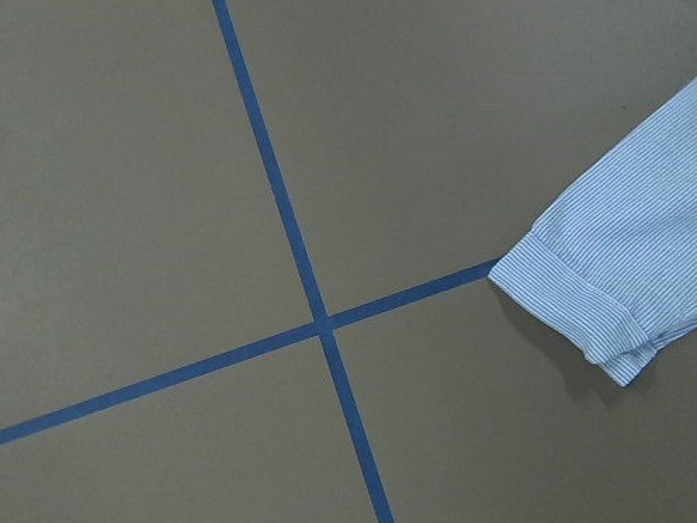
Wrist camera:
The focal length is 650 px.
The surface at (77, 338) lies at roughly 46.9 cm from the camera.
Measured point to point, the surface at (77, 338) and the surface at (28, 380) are 4.4 cm apart.
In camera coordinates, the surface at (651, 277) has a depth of 42.9 cm.
